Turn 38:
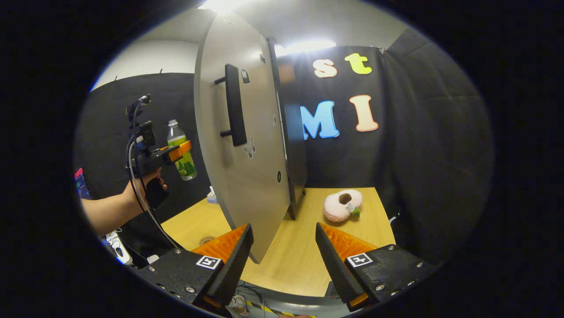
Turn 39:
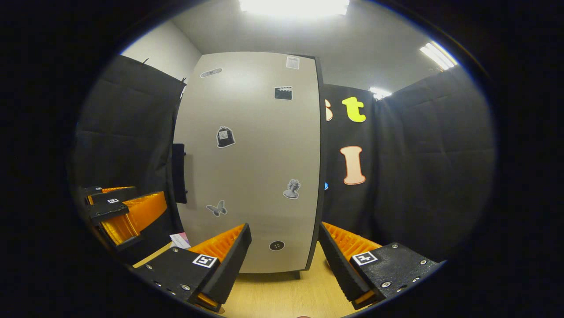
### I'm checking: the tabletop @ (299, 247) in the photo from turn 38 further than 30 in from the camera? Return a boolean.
False

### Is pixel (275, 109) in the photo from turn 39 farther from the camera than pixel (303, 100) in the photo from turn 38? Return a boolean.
False

